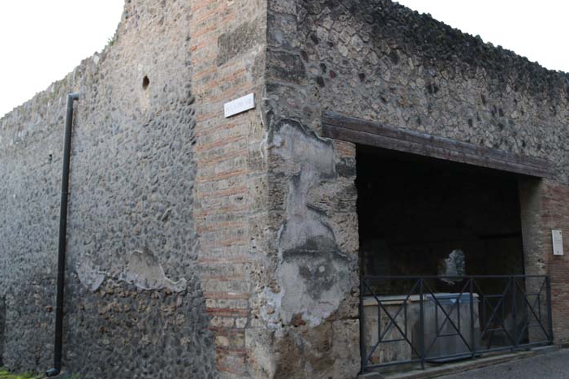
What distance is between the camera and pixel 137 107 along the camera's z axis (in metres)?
6.81

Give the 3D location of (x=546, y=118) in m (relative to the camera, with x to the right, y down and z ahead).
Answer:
(3.21, -0.87, 8.43)

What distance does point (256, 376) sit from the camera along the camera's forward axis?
16.7ft

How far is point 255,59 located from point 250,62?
2.2 inches

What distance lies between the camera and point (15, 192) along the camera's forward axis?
30.3 feet

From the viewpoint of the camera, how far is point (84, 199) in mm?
7583

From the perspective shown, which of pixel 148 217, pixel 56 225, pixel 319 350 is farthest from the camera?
pixel 56 225

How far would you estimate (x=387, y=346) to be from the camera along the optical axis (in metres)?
6.18

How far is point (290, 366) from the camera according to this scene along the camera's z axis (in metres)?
5.08

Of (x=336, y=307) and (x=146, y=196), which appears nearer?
(x=336, y=307)

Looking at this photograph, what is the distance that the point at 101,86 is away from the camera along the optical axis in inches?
296

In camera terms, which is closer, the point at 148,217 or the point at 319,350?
the point at 319,350

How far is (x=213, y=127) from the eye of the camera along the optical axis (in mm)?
5760

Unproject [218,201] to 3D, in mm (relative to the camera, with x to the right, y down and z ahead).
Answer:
(-520, 94, 5627)

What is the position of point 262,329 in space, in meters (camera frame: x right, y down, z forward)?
(-0.15, 0.99, 5.09)

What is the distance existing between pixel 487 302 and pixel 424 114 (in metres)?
2.33

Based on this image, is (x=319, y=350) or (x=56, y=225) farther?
(x=56, y=225)

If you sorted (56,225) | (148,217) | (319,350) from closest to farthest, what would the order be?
(319,350)
(148,217)
(56,225)

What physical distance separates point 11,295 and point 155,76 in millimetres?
4029

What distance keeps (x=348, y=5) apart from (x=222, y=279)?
103 inches

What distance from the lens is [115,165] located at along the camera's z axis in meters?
7.05

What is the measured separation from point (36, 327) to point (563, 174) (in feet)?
21.4

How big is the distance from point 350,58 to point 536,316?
12.6ft
